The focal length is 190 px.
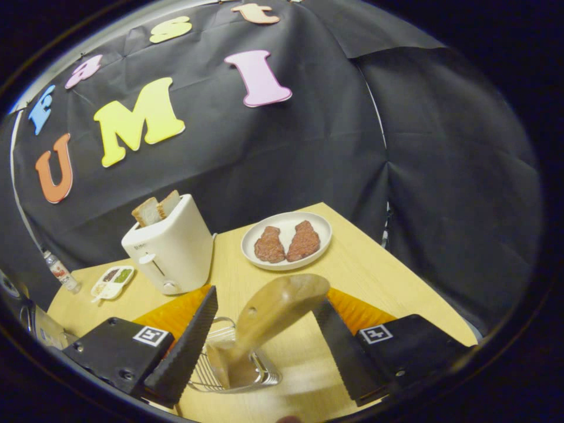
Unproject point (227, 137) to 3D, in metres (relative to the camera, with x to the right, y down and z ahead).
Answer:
(-0.168, -0.270, 0.551)

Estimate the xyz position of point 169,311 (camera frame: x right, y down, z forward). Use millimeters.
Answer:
(-68, 70, 87)

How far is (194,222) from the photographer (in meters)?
0.379

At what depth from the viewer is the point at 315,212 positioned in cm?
51.8

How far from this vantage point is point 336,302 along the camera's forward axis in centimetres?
11.0

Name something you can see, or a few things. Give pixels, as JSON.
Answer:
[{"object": "chopstick holder", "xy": [228, 364]}, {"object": "wooden spoon", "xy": [269, 317]}]

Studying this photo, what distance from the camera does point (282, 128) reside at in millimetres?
582

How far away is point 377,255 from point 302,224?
186mm

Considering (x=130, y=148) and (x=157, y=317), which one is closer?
(x=157, y=317)

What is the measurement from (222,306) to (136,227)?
0.241m

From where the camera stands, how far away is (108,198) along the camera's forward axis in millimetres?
479

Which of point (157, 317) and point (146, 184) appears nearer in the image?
point (157, 317)

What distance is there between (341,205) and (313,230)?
373 mm

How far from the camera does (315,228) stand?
415mm

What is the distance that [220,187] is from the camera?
0.598 meters

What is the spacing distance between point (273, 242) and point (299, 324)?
207 mm

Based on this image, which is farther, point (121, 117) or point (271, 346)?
point (121, 117)

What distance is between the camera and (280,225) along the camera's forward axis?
0.463m
